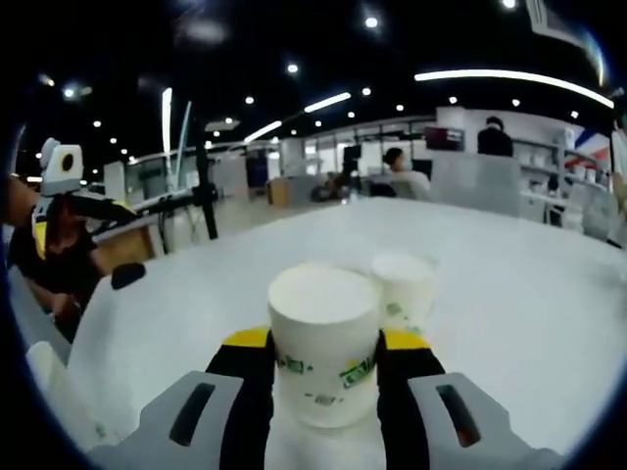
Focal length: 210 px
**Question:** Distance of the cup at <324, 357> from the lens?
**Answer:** About 7.7 centimeters from the camera.

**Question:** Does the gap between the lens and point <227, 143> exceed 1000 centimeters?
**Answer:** No.

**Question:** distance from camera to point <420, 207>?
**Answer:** Depth: 78.4 centimeters.

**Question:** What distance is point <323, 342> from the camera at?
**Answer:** Roughly 7.4 centimeters from the viewpoint.

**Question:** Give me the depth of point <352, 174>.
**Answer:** About 527.5 centimeters from the camera.

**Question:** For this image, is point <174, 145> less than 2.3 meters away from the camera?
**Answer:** No.

